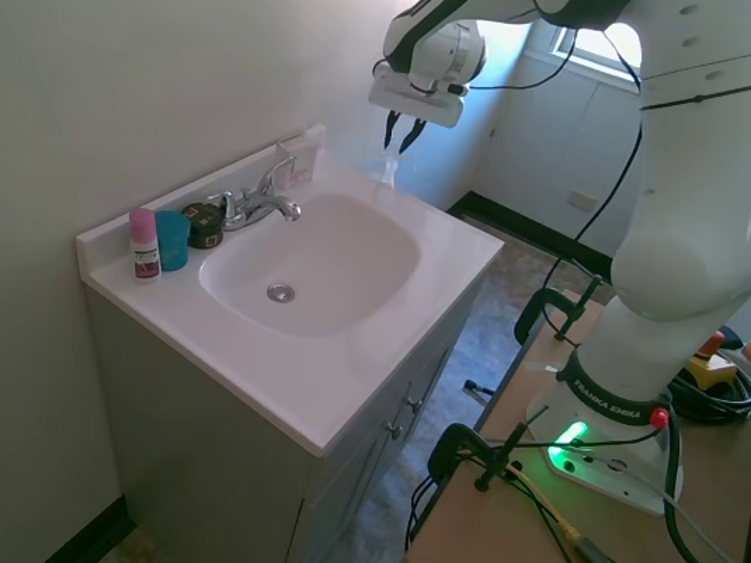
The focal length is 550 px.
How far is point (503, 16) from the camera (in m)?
0.778
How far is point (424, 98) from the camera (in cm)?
112.2
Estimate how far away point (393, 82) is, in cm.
110.3
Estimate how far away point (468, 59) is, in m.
0.942
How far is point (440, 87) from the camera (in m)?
1.078
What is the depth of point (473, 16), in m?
0.797
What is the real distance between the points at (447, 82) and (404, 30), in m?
0.130
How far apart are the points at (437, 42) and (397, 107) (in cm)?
22.2
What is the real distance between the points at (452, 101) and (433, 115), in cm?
4.9
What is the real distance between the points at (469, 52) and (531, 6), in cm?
20.0
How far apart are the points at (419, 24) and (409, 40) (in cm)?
3.0
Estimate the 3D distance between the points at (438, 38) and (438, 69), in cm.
4.9
